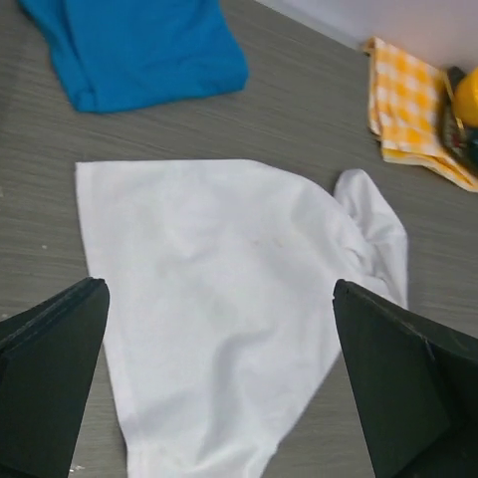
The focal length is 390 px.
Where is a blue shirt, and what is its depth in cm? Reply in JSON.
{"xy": [139, 51], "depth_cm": 43.8}
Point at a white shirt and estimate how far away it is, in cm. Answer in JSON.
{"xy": [209, 240], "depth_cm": 46.4}
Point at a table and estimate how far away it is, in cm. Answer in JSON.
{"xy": [0, 229], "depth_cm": 36.9}
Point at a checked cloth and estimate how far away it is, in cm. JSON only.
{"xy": [402, 100], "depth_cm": 66.4}
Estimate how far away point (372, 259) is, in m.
0.552
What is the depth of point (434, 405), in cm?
7.9
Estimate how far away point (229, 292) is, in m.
0.461
